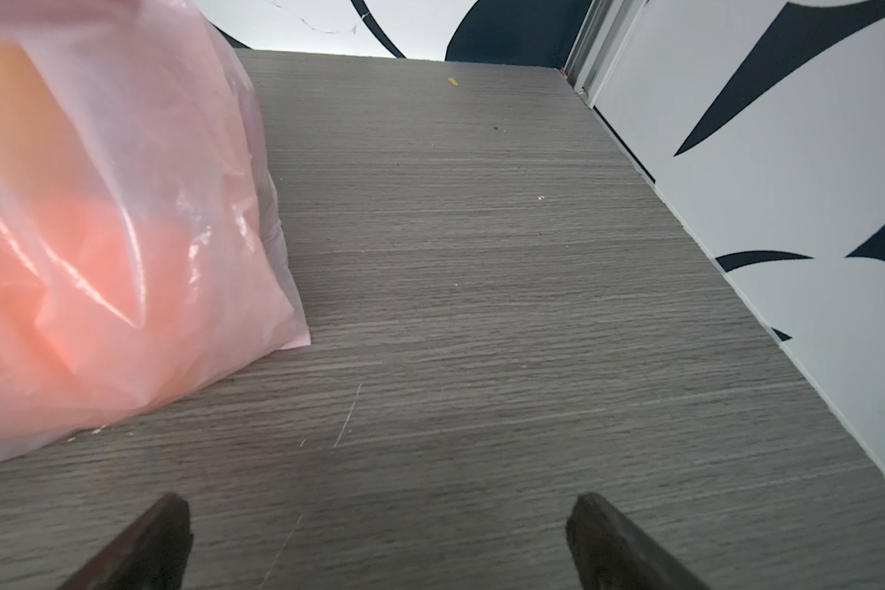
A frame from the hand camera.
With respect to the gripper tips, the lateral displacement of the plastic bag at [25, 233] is 8.3 cm to the left.
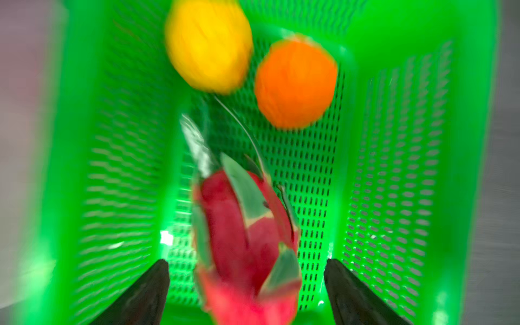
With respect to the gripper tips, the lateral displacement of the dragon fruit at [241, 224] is 0.8 cm to the left.
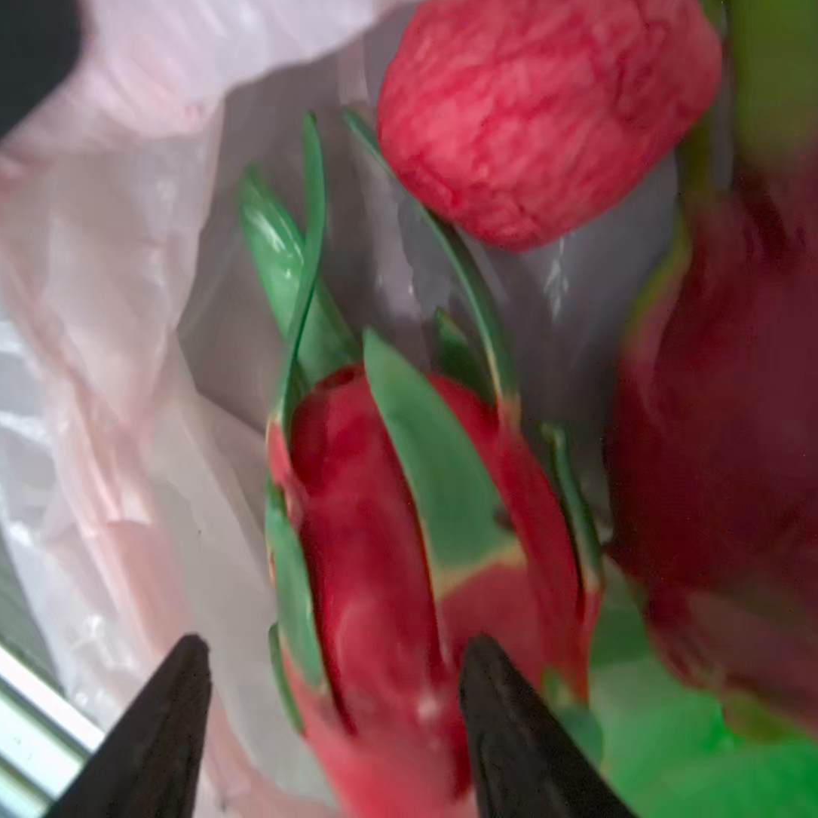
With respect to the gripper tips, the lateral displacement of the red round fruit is 3.3 cm to the right.
